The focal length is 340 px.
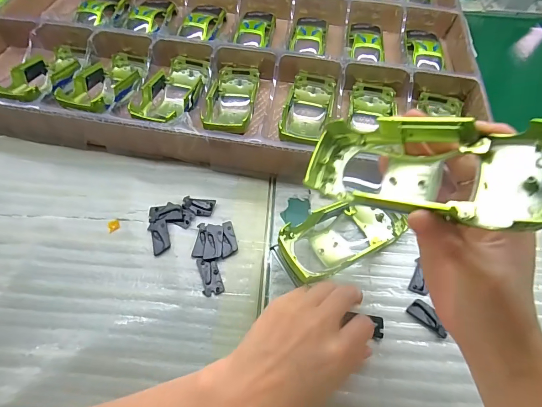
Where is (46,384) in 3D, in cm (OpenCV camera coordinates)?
(-17.0, 13.4, 26.8)

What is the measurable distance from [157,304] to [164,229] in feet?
0.228

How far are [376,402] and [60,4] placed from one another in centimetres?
69.0

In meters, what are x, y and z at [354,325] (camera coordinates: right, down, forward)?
(0.058, 0.084, 0.248)

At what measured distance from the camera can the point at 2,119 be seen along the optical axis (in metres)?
0.364

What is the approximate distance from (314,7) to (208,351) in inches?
18.89

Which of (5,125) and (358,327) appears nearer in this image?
(358,327)

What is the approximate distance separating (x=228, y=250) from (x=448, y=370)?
0.665ft

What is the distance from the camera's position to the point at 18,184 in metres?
0.355

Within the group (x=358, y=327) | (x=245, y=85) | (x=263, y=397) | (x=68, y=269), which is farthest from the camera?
(x=245, y=85)

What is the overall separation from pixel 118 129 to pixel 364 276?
0.287 meters

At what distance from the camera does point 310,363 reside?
0.732 ft

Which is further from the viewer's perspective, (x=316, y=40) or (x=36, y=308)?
(x=316, y=40)

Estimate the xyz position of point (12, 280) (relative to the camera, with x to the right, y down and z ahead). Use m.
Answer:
(-0.232, 0.067, 0.307)

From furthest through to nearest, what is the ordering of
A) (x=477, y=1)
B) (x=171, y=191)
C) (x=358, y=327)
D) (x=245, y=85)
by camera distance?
(x=477, y=1) > (x=245, y=85) > (x=171, y=191) > (x=358, y=327)

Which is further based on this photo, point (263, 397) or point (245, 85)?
point (245, 85)

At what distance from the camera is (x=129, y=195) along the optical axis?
354 millimetres

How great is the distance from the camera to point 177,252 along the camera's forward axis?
0.319 m

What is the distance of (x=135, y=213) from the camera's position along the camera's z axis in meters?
0.342

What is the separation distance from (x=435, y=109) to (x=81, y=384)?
0.454 meters

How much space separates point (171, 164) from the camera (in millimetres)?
373

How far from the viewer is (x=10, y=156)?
1.224 ft

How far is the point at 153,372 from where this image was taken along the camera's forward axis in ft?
0.892
